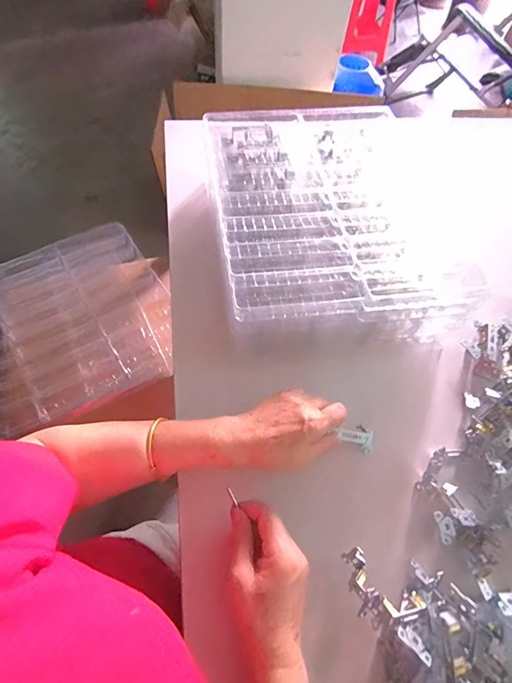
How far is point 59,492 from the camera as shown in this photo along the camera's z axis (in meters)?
0.33

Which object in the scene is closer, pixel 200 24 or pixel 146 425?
pixel 146 425

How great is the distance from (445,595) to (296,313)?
338 millimetres

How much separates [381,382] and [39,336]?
71.0 cm

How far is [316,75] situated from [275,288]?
176.0cm

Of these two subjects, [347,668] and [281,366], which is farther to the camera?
[281,366]

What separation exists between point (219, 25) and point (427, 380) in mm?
1872

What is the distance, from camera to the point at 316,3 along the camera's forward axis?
1.56 metres

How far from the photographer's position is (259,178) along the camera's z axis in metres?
0.60

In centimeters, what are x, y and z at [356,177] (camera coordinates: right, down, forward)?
(17.2, -27.9, 63.3)

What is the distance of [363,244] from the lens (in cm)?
53.2

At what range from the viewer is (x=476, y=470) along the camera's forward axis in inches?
18.46

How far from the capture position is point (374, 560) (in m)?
0.42

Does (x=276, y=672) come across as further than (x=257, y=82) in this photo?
No

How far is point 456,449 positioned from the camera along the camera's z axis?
0.49 metres

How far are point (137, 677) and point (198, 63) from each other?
287.6cm

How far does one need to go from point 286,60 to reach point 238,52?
220 millimetres

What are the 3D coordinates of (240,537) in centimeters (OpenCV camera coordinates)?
(-1.5, 19.9, 37.6)

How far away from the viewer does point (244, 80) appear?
5.807ft

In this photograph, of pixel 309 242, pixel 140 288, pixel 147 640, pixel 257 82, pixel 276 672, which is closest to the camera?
pixel 147 640

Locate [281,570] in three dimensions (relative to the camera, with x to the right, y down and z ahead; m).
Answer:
(0.024, 0.208, 0.338)

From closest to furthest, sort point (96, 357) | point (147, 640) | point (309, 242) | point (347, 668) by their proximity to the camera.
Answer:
1. point (147, 640)
2. point (347, 668)
3. point (309, 242)
4. point (96, 357)

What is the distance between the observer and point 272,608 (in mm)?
328
